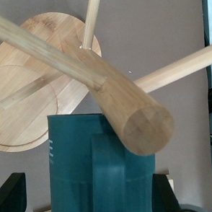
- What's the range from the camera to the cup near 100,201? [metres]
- 0.151 metres.
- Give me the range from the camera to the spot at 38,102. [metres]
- 0.394 metres.
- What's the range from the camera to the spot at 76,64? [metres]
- 0.146 metres.
